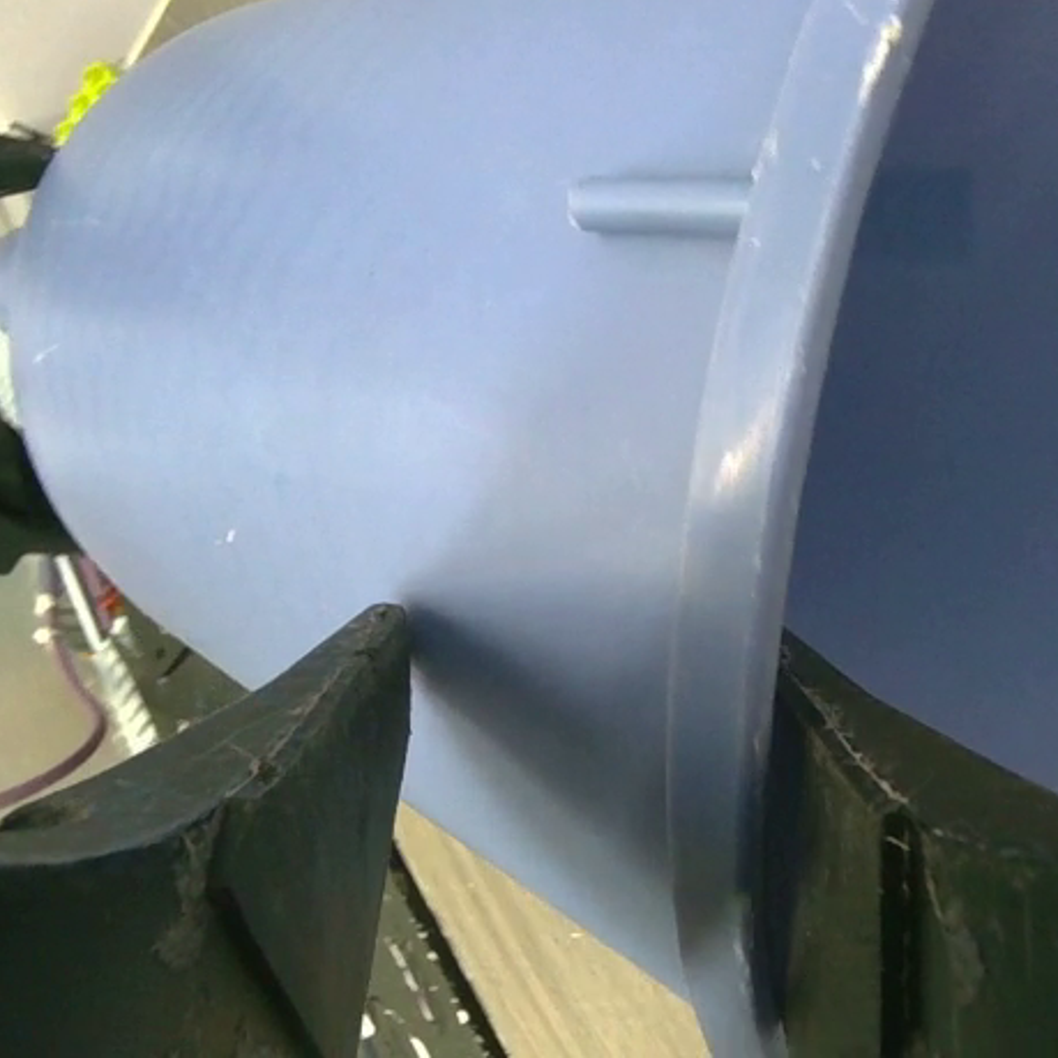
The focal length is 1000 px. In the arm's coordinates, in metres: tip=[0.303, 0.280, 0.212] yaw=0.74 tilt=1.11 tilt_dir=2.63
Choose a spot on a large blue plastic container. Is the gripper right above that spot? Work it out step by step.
Large blue plastic container: pixel (443, 280)
Going straight down, the gripper lands at: (572, 638)
Offset right in the picture: about 0.003 m
Offset up in the picture: about 0.045 m
Picture right, in the arm's axes = (cos(yaw), sin(yaw)) = (cos(0.74), sin(0.74)) = (0.738, 0.674)
Picture up, in the arm's axes = (-sin(yaw), cos(yaw)) = (-0.674, 0.738)
Move = offset right * picture right + offset up * picture up = 0.003 * (0.738, 0.674) + 0.045 * (-0.674, 0.738) = (-0.028, 0.035) m
Goal = tip + move = (0.303, 0.280) + (-0.028, 0.035) = (0.275, 0.315) m
Distance to move = sqrt((-0.028)^2 + 0.035^2) = 0.045 m
Lined up (within 0.02 m)? 0.045 >= 0.02, so no
